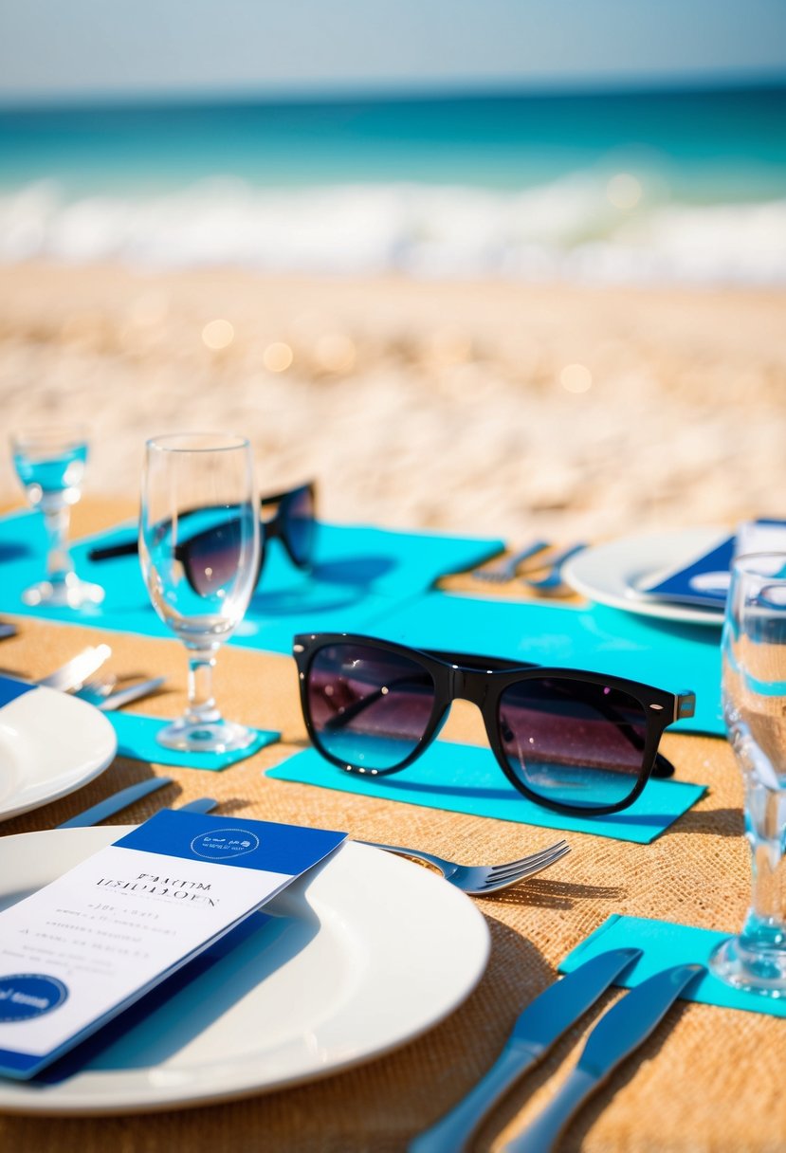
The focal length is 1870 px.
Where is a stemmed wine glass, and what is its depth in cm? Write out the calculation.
Position in the image: (199, 564)
Opposite edges: (197, 432), (204, 748)
Apparent size = sqrt((204 - 197)**2 + (748 - 432)**2) = 316 px
Real size ~ 13.1 cm
Distance from the camera = focal length * real size / apparent size = 1870 * 13.1 / 316 = 77.5 cm
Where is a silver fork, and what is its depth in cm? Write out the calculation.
Position in the image: (482, 873)
Opposite edges: (359, 843), (567, 852)
Apparent size = sqrt((567 - 359)**2 + (852 - 843)**2) = 208 px
Real size ~ 7.2 cm
Distance from the camera = focal length * real size / apparent size = 1870 * 7.2 / 208 = 64.7 cm
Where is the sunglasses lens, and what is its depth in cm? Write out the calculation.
Position in the image: (573, 741)
Opposite edges: (499, 708), (640, 769)
Apparent size = sqrt((640 - 499)**2 + (769 - 708)**2) = 154 px
Real size ~ 5.9 cm
Distance from the camera = focal length * real size / apparent size = 1870 * 5.9 / 154 = 71.6 cm
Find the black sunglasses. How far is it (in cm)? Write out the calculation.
Position in the image: (515, 705)
Opposite edges: (301, 685), (671, 764)
Apparent size = sqrt((671 - 301)**2 + (764 - 685)**2) = 378 px
Real size ~ 14.9 cm
Distance from the camera = focal length * real size / apparent size = 1870 * 14.9 / 378 = 73.7 cm
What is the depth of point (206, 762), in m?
0.758
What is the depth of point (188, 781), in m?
0.741
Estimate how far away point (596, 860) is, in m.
0.677
